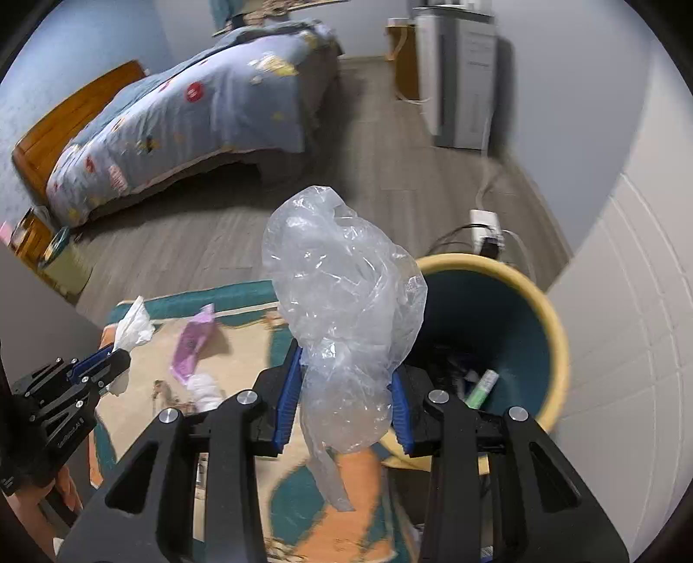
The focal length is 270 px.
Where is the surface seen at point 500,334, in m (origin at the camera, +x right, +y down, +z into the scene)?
(0.240, 0.077, 0.352)

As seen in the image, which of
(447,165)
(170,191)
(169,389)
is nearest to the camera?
(169,389)

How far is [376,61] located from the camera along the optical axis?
2228 mm

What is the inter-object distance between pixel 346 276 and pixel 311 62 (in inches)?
51.97

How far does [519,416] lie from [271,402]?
77 millimetres

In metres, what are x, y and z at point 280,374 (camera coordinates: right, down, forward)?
(-0.022, 0.032, 0.089)

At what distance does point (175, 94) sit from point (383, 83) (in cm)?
156.2

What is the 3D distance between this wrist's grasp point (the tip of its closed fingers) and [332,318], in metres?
0.04

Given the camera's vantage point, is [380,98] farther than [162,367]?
Yes

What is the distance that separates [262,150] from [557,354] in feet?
3.00

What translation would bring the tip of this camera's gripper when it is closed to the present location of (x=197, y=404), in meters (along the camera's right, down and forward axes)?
(-0.177, 0.110, 0.135)

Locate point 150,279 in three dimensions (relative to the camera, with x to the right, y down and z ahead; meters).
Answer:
(-0.692, -0.014, 0.777)

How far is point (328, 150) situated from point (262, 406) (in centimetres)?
112.2

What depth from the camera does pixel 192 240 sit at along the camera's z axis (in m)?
0.84

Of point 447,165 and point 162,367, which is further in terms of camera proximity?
point 447,165

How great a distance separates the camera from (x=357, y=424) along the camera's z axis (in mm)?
98

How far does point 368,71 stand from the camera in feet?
6.23

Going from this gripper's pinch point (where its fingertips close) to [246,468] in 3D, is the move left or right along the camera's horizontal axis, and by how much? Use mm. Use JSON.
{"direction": "left", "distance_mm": 24}

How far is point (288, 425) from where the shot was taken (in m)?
0.07

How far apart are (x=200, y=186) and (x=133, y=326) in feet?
3.66

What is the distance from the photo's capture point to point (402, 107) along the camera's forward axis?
1242 mm

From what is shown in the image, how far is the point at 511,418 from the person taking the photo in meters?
0.06

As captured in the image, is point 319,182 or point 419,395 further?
point 319,182

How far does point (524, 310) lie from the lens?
11.32 inches

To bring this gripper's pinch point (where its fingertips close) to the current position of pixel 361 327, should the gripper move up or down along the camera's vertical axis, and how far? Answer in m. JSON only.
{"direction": "up", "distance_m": 0.020}

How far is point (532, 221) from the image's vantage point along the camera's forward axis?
2.185 ft

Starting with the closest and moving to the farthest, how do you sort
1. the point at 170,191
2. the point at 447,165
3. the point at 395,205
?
the point at 395,205 < the point at 447,165 < the point at 170,191
